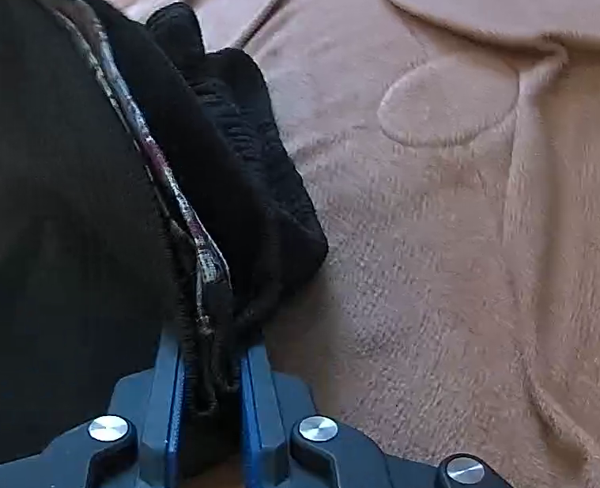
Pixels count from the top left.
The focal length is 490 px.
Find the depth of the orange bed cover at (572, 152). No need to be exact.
about 13 cm

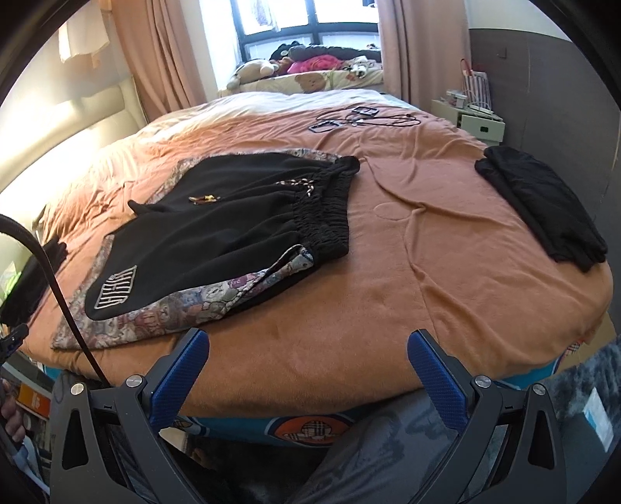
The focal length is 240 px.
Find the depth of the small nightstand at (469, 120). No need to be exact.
about 97 cm

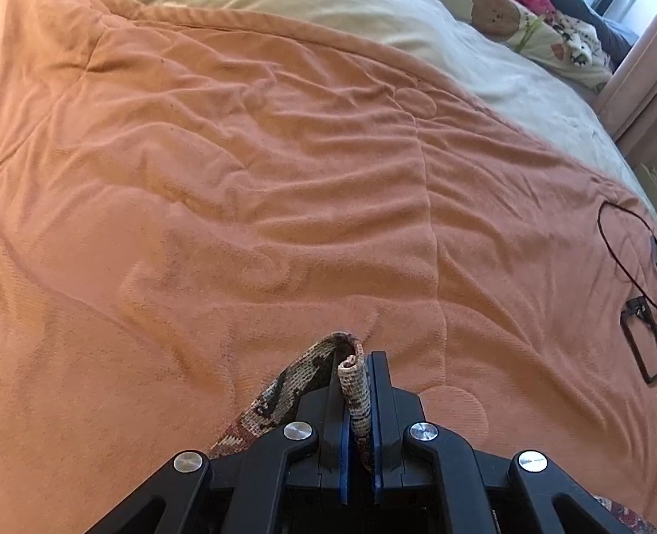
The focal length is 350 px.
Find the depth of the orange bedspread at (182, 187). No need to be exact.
about 23 cm

